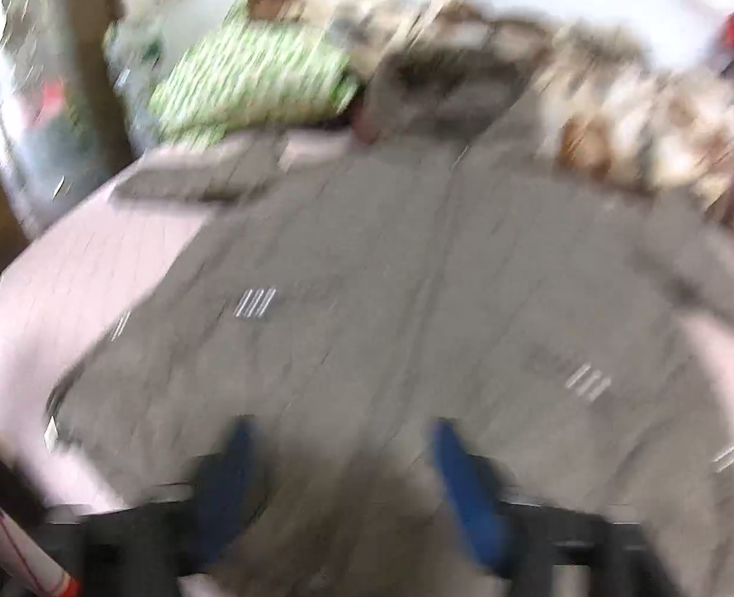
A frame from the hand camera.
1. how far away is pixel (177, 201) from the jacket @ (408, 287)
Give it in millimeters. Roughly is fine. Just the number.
410
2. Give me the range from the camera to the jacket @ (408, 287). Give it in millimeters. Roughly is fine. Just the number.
294
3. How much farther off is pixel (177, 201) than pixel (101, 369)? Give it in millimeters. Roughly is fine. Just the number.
268
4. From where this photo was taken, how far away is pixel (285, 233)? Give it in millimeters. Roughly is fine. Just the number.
364
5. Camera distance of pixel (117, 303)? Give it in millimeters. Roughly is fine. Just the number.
338
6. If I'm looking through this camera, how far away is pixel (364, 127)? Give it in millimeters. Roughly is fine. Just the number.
683
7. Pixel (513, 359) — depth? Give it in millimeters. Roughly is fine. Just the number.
228
